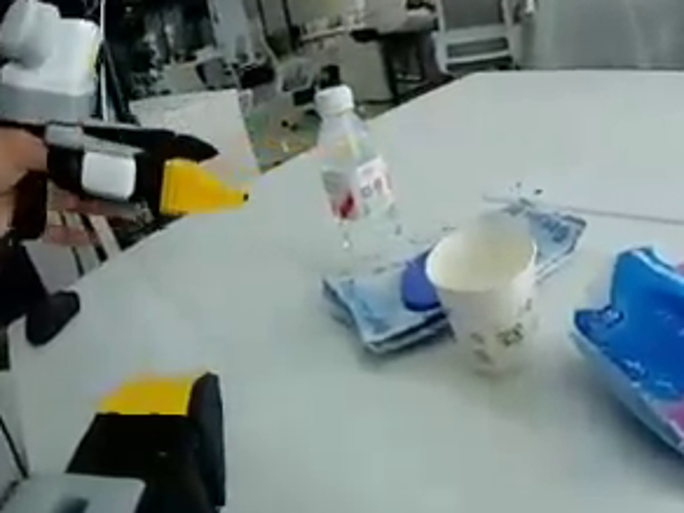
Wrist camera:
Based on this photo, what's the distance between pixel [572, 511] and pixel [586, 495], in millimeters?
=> 13mm
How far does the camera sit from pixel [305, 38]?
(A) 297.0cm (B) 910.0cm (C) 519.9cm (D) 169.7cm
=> (C)
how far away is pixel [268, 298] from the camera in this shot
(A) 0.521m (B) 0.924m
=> (A)
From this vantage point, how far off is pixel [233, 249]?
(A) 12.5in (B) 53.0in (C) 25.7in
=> (C)
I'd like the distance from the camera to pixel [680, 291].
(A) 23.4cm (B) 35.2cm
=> (A)
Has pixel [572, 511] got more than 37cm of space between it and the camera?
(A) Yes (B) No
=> (B)
